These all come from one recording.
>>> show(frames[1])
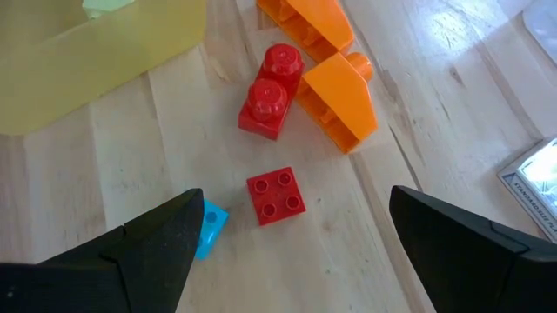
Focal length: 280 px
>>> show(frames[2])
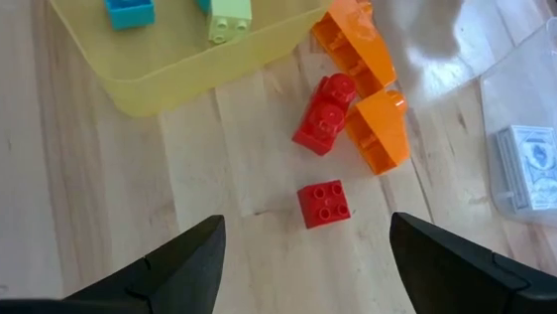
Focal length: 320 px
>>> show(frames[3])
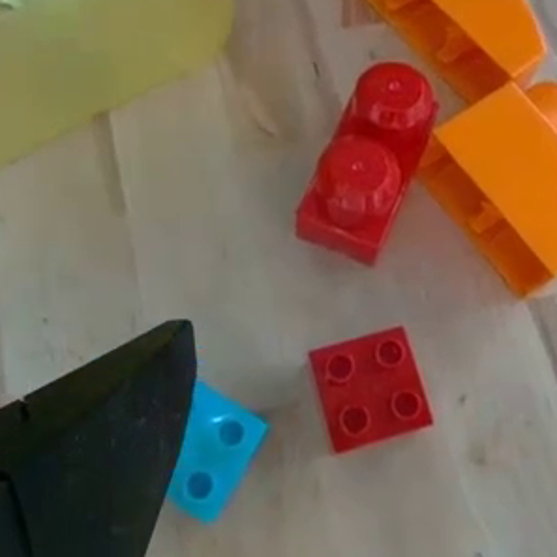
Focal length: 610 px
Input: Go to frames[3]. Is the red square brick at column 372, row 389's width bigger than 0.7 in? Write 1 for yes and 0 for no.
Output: 1
